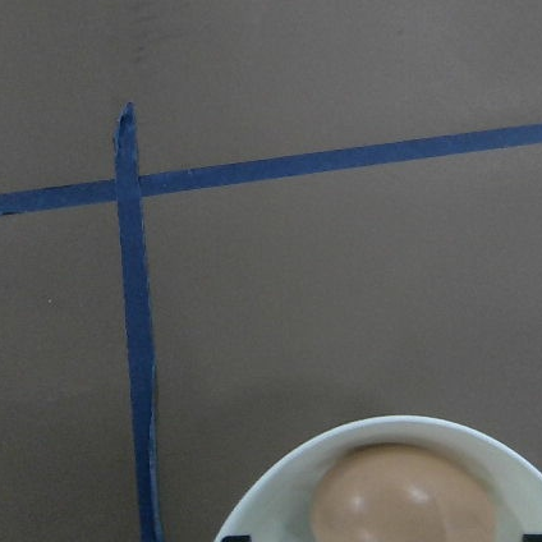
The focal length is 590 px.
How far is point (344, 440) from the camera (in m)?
0.192
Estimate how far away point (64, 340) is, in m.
0.228
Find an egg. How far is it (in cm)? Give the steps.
Location: (390, 491)
Edges: (313, 493), (488, 493)
Size in the image = 488 − 313 = 175 px
True size ≈ 5.9 cm
Distance from the camera = focal length × true size / size in the image = 590 × 5.9 / 175 = 19.9 cm
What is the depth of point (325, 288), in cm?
24.4
